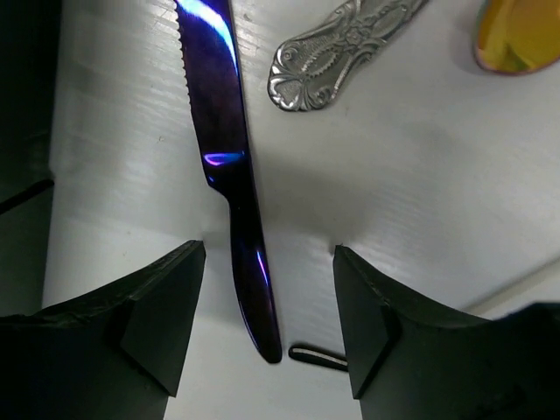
Which is farther from the spot the photo was taken from, the spot at (198, 115) or the spot at (390, 354)?
A) the spot at (390, 354)
B) the spot at (198, 115)
Answer: B
Estimate depth: the spot at (99, 115).
A) 0.072 metres
B) 0.248 metres
C) 0.462 metres
D) 0.133 metres
Answer: D
What's the range from the camera to the spot at (297, 309)?
A) 0.081 metres
B) 0.169 metres
Answer: B
Find the real distance, not the image one, between the spot at (198, 115) and the spot at (531, 39).
A) 0.112 metres
B) 0.055 metres
Answer: A
Order the spot at (163, 237) and the spot at (531, 39) by distance to the camera: which is closest?
A) the spot at (163, 237)
B) the spot at (531, 39)
Answer: B
Let me know the depth of the spot at (535, 279).
A) 0.110 metres
B) 0.156 metres
Answer: B
